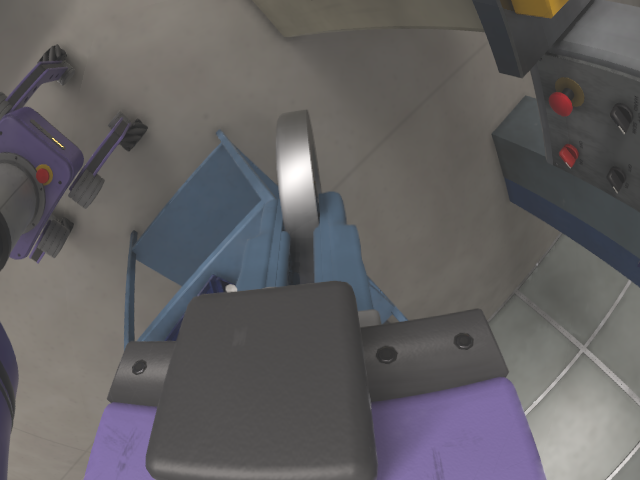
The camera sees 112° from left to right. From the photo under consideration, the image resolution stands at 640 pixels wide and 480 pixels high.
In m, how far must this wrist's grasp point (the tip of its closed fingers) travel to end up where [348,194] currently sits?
1.26

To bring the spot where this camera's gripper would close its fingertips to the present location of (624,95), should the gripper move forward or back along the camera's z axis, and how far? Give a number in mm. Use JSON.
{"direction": "forward", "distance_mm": 107}

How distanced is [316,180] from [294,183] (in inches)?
2.89

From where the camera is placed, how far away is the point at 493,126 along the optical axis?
1.59m

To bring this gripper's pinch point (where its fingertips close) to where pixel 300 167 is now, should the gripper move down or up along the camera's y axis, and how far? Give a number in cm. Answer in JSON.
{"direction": "up", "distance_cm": 1.9}

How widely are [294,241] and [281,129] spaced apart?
50mm

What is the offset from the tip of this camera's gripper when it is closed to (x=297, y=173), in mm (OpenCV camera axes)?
(-3, -17, -29)

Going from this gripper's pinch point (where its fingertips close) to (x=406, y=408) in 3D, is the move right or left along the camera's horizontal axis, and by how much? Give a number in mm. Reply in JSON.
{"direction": "right", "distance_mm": 23}

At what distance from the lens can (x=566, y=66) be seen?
324 millimetres

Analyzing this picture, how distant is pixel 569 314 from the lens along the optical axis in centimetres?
244.3

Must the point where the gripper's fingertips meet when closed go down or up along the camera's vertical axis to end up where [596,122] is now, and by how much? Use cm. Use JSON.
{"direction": "up", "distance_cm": 16.9}

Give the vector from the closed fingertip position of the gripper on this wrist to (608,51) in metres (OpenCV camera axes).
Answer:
(0.380, -0.234, 0.094)

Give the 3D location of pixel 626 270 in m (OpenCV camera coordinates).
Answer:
(1.714, 0.171, 1.246)

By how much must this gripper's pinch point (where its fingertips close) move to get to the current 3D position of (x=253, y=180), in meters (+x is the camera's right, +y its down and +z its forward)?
(-0.128, -0.111, 0.486)

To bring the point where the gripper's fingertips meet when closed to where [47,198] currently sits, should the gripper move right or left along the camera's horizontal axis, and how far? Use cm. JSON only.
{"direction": "left", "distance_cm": 59.1}

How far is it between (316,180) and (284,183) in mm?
74

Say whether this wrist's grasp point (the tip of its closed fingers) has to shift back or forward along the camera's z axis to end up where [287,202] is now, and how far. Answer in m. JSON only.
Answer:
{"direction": "back", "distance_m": 0.029}

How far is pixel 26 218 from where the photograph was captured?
463mm

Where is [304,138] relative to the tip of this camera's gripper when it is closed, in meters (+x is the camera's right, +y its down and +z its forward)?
(0.000, -0.033, -0.026)

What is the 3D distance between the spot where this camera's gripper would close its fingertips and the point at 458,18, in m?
0.41
